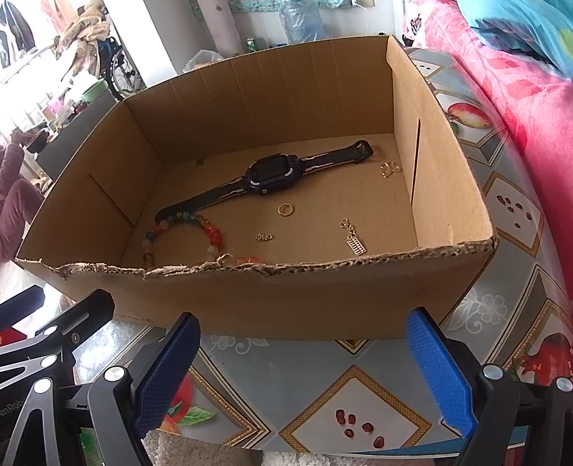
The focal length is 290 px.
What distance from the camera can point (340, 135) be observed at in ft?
0.968

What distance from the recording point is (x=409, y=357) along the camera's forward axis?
0.161 metres

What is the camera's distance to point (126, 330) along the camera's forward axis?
0.744 ft

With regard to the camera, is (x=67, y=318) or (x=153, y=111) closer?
(x=67, y=318)

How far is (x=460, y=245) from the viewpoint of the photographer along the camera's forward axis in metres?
0.079

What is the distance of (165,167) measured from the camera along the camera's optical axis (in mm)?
354

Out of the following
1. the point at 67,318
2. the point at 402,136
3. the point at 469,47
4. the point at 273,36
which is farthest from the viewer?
the point at 273,36

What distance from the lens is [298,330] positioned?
6.33 inches

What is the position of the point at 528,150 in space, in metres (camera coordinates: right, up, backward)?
(0.277, 0.098, -0.235)

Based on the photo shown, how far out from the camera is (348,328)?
5.91 inches

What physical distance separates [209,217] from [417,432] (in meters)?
0.252

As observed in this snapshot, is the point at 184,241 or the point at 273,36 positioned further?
the point at 273,36

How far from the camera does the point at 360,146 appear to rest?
27.1 centimetres

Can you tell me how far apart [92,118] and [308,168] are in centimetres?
150.0

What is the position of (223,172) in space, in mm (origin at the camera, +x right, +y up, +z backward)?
(-70, 67, -310)

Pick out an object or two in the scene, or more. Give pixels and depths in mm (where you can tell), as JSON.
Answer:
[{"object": "black watch", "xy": [271, 174], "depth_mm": 266}, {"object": "coloured bead bracelet", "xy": [191, 225]}, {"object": "table", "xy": [352, 415], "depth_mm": 149}, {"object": "gold ring", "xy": [285, 208]}, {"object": "open cardboard box", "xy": [304, 299], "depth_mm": 117}, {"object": "tag charm", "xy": [353, 237], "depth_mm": 221}]

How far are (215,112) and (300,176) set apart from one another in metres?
0.121

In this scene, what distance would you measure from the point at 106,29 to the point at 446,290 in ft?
7.674
